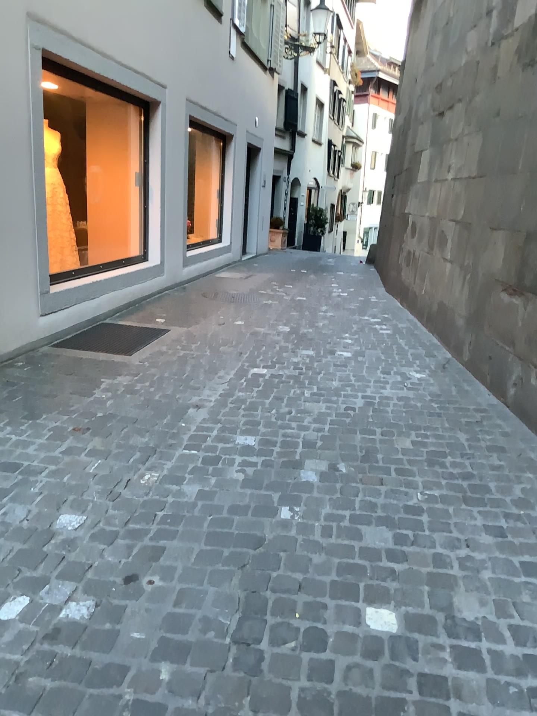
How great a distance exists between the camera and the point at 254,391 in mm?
3697

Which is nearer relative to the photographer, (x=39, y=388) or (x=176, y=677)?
(x=176, y=677)

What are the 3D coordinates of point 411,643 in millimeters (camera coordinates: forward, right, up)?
(1673, 404, -825)

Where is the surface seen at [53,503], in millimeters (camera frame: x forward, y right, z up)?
(2342, -844, -604)

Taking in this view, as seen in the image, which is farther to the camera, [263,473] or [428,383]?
[428,383]

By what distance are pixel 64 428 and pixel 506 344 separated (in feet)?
8.67

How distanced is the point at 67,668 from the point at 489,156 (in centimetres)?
407

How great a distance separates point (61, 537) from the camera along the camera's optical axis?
84.3 inches

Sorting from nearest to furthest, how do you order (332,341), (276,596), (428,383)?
(276,596), (428,383), (332,341)

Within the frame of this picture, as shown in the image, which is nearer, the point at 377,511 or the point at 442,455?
the point at 377,511

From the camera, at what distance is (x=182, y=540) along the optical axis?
7.06ft

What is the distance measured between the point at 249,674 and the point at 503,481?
153 centimetres

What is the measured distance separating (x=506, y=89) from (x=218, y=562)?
374 centimetres

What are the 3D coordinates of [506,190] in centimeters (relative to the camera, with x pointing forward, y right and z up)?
(395, 159, 106)

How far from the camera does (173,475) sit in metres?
2.62

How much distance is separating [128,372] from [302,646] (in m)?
2.61

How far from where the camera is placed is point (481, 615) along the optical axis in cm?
179

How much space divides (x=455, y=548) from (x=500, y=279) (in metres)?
2.28

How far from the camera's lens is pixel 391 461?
2795 mm

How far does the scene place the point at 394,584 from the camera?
1.92m

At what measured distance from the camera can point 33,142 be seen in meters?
3.89

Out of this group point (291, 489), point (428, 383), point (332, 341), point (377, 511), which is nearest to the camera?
point (377, 511)

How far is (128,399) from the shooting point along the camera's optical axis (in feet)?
11.4
